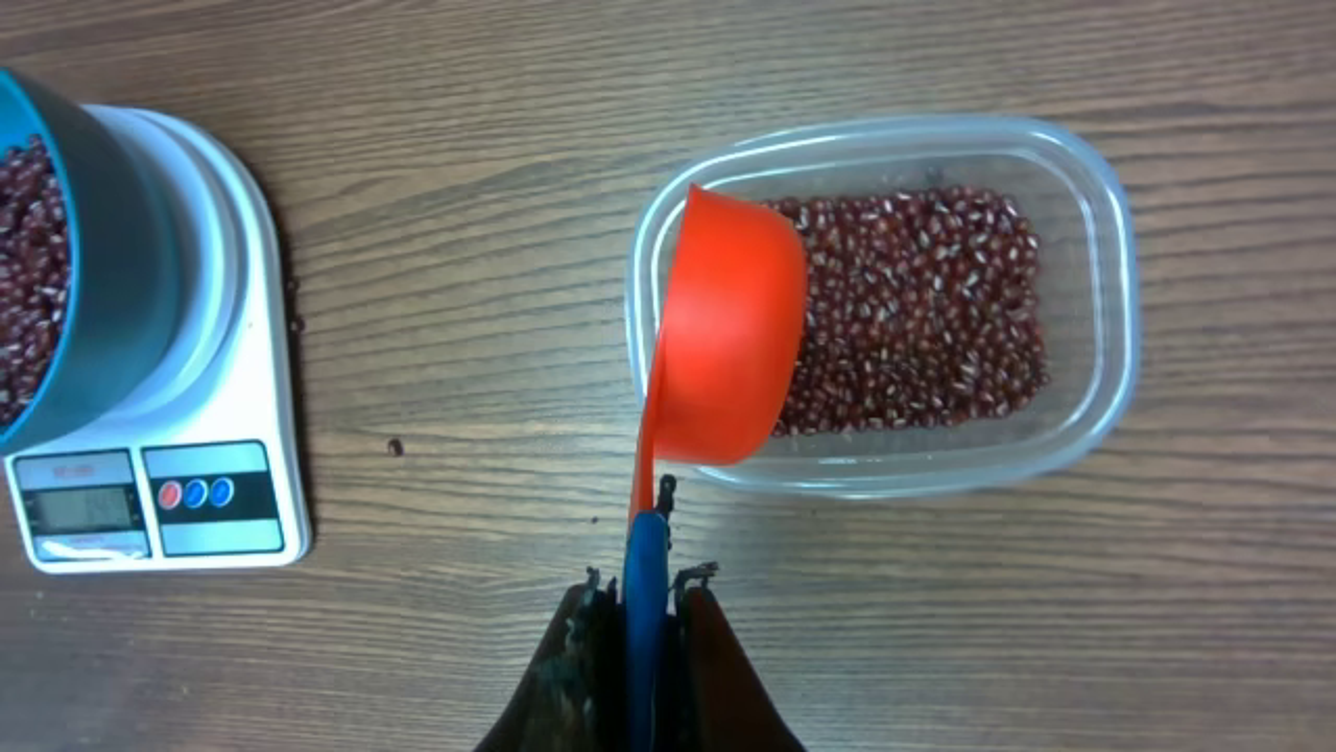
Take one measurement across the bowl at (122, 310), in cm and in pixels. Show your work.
Physical size ≈ 12.0 cm
Opposite edges: (90, 115), (90, 420)
Apparent size = 420 − 115 = 305 px
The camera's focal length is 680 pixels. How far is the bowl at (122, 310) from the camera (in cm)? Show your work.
Depth = focal length × physical size / apparent size = 680 × 12.0 / 305 = 26.8 cm
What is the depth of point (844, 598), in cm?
29.5
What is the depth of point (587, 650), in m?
0.071
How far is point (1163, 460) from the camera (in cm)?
27.3
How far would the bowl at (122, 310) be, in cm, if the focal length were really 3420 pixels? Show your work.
Depth = focal length × physical size / apparent size = 3420 × 12.0 / 305 = 134.6 cm
